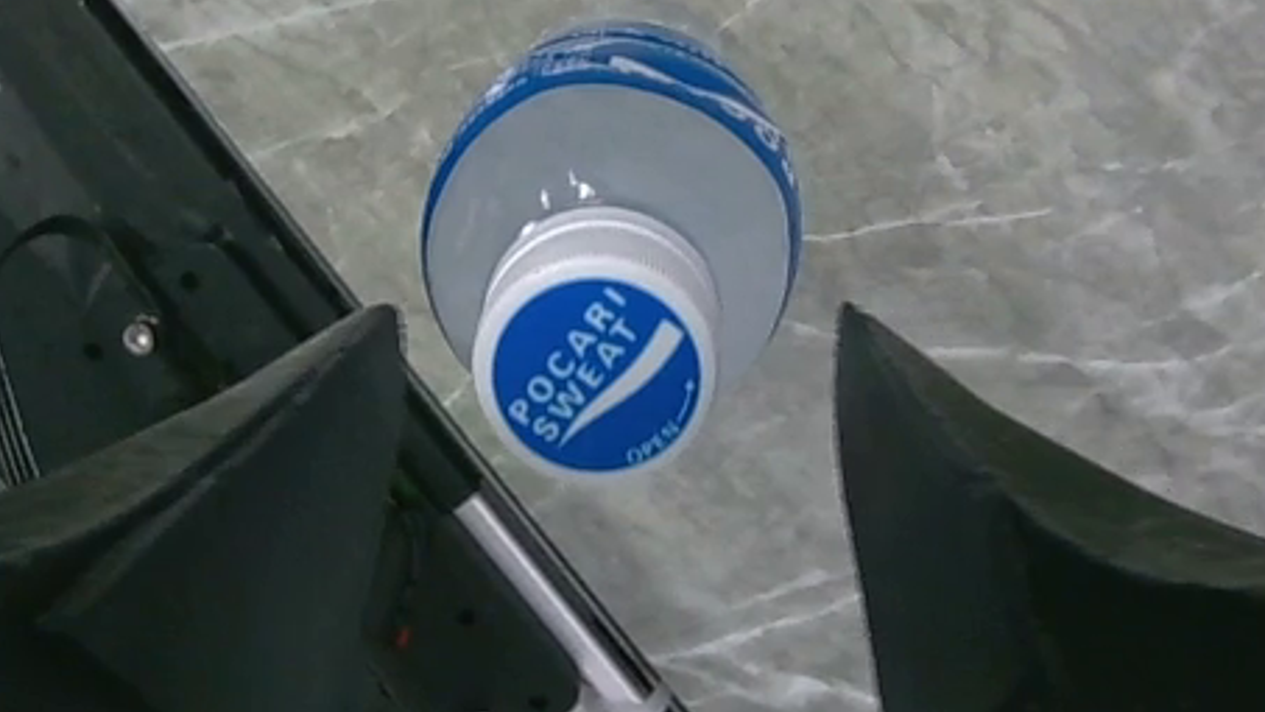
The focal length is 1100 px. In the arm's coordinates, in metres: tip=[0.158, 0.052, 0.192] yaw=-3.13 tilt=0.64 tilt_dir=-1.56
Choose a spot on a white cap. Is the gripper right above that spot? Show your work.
White cap: at (596, 333)
Spot straight below the gripper: (612, 331)
Gap right in the picture ~ -0.001 m
Gap up in the picture ~ 0.008 m
Picture right, in the arm's axes = (cos(yaw), sin(yaw)) = (cos(-3.13), sin(-3.13)) = (-1.000, -0.012)
Picture up, in the arm's axes = (-sin(yaw), cos(yaw)) = (0.012, -1.000)
Move = gap right * picture right + gap up * picture up = -0.001 * (-1.000, -0.012) + 0.008 * (0.012, -1.000) = (0.001, -0.008) m
Target = tip + move = (0.158, 0.052) + (0.001, -0.008) = (0.159, 0.044) m
Distance to move = sqrt(0.001**2 + (-0.008)**2) = 0.008 m
Lined up (within 0.02 m)? 0.008 < 0.02, so yes
